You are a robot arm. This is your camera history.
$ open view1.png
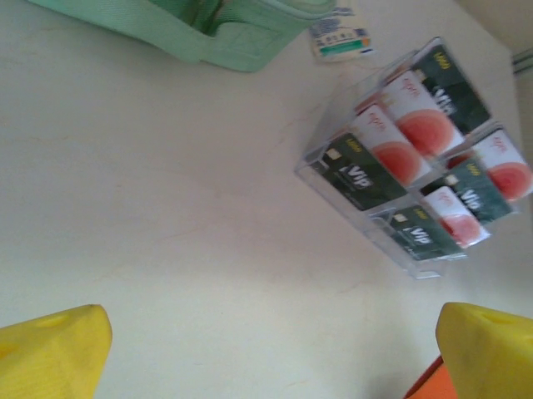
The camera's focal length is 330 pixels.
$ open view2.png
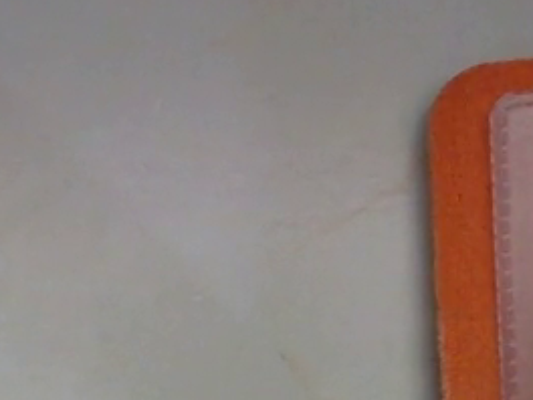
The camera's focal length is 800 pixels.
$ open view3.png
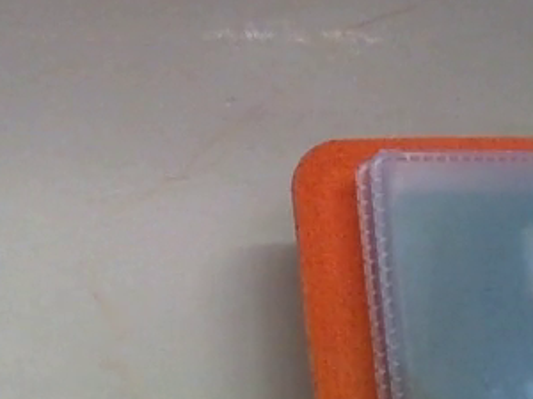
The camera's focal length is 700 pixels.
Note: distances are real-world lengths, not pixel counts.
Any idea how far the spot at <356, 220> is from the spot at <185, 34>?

Around 5.1 cm

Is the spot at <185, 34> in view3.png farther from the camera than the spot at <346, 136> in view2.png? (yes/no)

Yes

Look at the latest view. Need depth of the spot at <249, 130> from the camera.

Around 12.7 cm

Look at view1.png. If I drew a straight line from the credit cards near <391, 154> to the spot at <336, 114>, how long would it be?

Around 6.3 cm

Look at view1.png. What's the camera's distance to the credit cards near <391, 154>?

Around 28.7 cm

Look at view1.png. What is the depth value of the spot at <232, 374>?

Around 23.5 cm

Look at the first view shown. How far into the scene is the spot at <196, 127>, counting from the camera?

Around 25.2 cm

